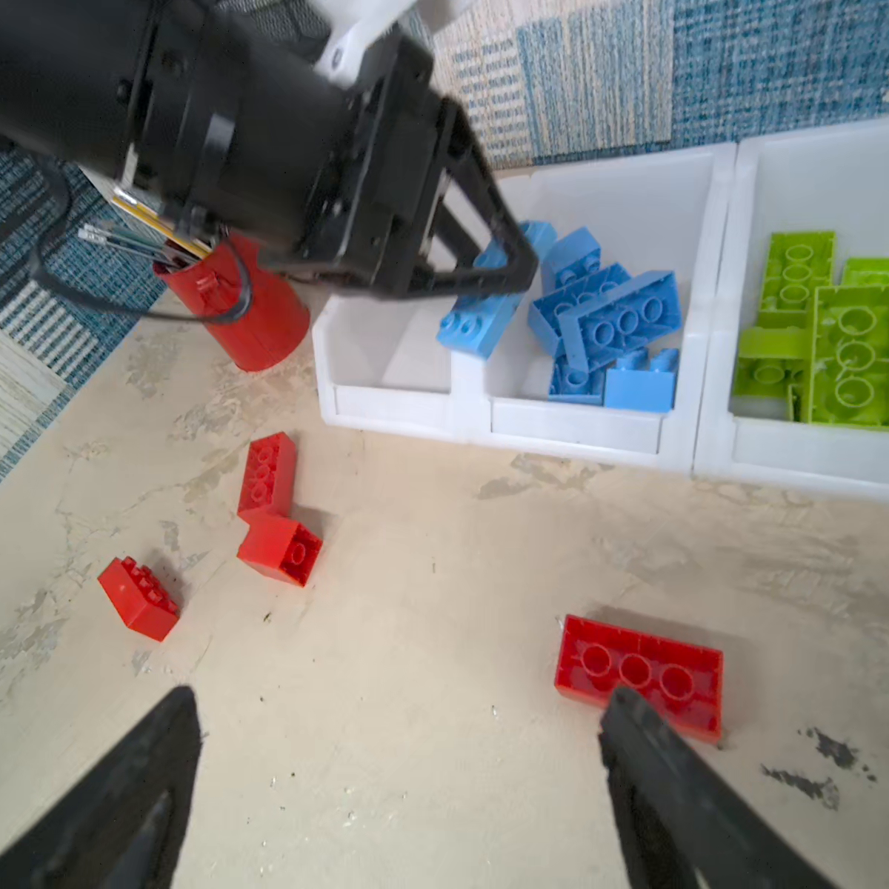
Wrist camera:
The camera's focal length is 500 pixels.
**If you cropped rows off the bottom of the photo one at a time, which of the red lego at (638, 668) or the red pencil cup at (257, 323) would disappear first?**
the red lego

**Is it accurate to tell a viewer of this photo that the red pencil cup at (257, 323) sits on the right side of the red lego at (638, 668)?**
no

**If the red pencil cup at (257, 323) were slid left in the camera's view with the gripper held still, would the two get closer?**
no

